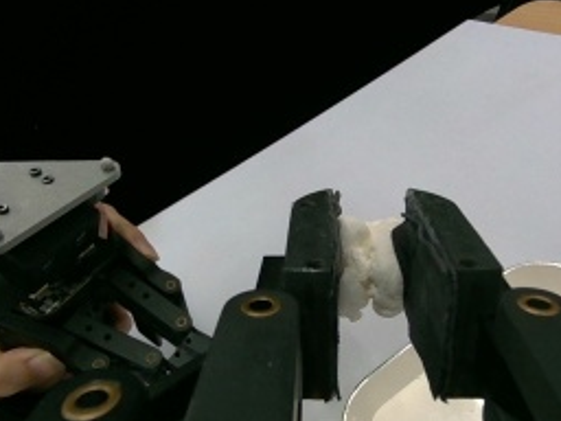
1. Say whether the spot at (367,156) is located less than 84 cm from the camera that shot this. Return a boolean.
true
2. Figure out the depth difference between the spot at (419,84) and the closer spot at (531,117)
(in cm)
12.4
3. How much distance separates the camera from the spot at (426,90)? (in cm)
47.8
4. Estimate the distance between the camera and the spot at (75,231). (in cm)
23.3
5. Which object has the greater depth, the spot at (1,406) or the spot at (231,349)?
spot at (1,406)
